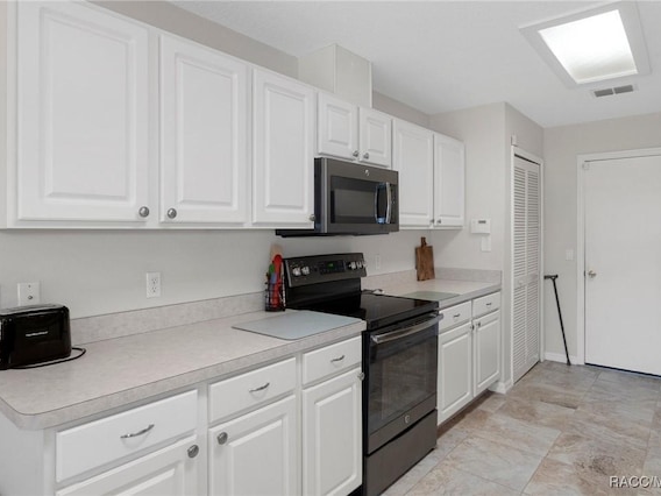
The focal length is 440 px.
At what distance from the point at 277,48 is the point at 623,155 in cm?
342

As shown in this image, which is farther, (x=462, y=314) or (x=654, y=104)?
(x=654, y=104)

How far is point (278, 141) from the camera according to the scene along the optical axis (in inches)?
81.0

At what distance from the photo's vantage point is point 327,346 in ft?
6.26

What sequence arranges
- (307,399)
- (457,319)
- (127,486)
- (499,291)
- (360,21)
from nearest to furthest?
(127,486)
(307,399)
(360,21)
(457,319)
(499,291)

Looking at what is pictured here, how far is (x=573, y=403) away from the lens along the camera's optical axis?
3445mm

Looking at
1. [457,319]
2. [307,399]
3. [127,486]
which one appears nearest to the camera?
[127,486]

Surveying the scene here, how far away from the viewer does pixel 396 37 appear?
7.91 ft

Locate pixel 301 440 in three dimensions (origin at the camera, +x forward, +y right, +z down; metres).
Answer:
(1.80, -0.12, 0.79)

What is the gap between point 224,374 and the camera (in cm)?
149

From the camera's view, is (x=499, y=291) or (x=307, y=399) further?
(x=499, y=291)

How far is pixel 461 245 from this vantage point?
3.86 metres

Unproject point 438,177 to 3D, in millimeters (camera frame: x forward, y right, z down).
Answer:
(3406, 830, -543)

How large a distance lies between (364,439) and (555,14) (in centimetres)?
227

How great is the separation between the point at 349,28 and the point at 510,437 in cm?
267

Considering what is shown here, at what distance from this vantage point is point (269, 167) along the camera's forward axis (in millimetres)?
2017

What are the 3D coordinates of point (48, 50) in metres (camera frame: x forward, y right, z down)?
(1.34, -0.87, -0.61)

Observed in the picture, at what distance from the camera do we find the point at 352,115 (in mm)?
2481

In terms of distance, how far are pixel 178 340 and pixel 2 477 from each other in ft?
2.20

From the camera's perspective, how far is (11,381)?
130cm

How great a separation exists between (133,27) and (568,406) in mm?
3691

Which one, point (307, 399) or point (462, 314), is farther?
point (462, 314)

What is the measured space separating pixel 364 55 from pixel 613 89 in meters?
1.98
